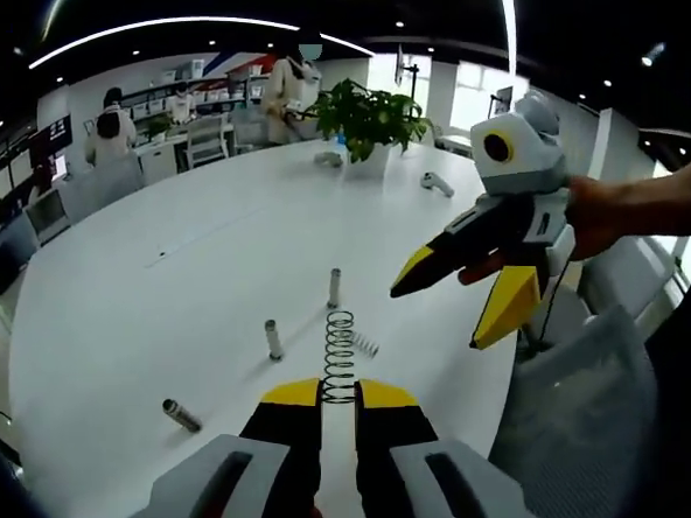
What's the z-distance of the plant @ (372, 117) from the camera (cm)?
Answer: Close to 64.3 centimeters.
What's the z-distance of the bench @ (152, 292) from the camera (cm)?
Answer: Close to 30.3 centimeters.
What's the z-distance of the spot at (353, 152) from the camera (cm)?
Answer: Close to 70.5 centimeters.
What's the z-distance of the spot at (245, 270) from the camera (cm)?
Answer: Close to 36.9 centimeters.
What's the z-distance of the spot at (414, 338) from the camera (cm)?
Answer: Close to 28.6 centimeters.
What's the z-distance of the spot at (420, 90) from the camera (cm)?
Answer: Close to 441.0 centimeters.
